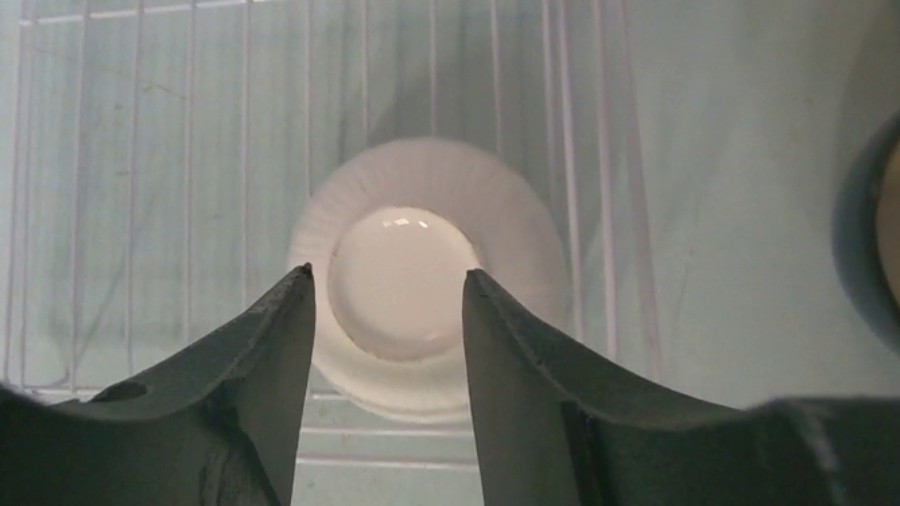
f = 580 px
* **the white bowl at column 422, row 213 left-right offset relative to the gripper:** Right by 0.01 metres.
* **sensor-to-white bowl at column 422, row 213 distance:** 0.20 metres.
